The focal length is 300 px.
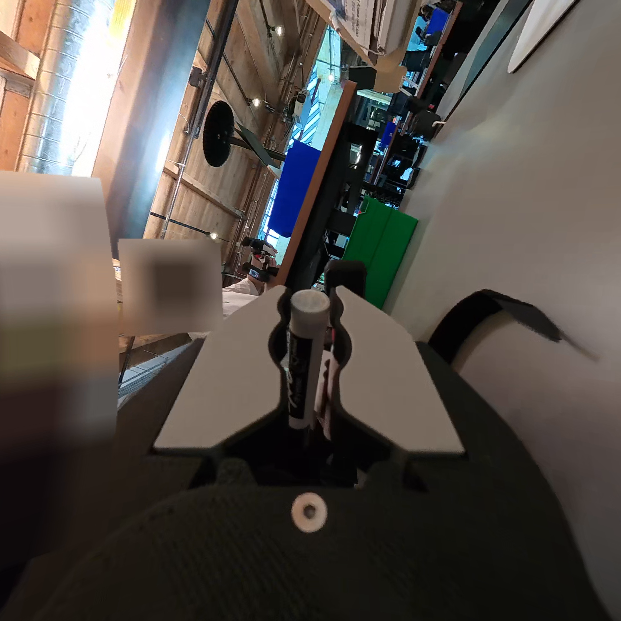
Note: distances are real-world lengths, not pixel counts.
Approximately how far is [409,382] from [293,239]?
85.5 cm

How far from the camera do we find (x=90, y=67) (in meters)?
1.789

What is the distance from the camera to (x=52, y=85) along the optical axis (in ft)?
5.634

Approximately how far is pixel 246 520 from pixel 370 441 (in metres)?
0.031

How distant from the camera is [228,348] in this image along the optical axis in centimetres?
9.2

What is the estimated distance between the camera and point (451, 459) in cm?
6.4

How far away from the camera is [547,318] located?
0.142m

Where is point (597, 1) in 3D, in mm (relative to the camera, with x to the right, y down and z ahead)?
(197, -212, 201)

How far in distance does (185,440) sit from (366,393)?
44 mm

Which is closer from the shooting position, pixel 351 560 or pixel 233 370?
pixel 351 560

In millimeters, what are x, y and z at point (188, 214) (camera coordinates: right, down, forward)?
(-1987, -1565, 4863)

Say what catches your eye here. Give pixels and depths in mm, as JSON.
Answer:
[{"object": "black marker", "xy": [302, 366], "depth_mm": 147}]

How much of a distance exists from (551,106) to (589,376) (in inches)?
8.25

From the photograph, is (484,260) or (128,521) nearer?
(128,521)

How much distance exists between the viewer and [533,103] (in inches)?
9.51

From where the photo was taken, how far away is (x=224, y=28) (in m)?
3.417

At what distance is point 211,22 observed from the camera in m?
3.615

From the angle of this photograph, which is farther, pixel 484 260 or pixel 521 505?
pixel 484 260
